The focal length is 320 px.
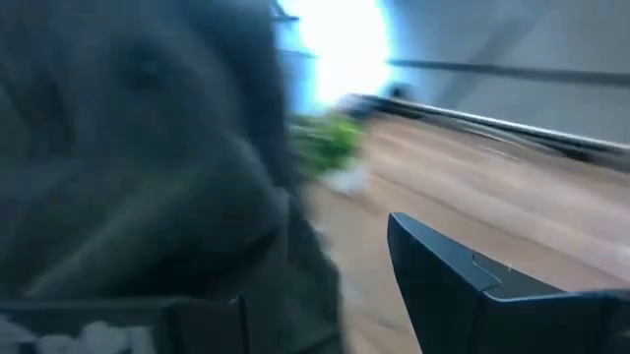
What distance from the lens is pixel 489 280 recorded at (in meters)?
0.063

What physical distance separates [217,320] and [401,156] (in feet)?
1.891

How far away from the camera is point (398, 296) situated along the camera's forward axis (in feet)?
1.394

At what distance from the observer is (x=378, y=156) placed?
625mm

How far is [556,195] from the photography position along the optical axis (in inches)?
15.76

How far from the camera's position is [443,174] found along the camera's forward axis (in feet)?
1.691

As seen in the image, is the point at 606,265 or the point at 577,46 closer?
the point at 606,265

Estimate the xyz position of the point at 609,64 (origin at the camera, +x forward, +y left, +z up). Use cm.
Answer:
(148.6, -138.3, 53.1)

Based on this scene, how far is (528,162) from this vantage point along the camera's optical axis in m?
0.449

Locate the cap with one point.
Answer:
(138, 147)

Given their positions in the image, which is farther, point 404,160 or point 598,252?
point 404,160

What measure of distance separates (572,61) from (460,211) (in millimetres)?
1723

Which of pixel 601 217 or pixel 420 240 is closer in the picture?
pixel 420 240

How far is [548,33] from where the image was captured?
6.000ft

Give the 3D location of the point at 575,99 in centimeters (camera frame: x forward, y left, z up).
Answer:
(146.5, -120.7, 36.1)

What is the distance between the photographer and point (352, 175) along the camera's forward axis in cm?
54.3

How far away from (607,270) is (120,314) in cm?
44.2

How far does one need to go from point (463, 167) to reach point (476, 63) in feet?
6.094
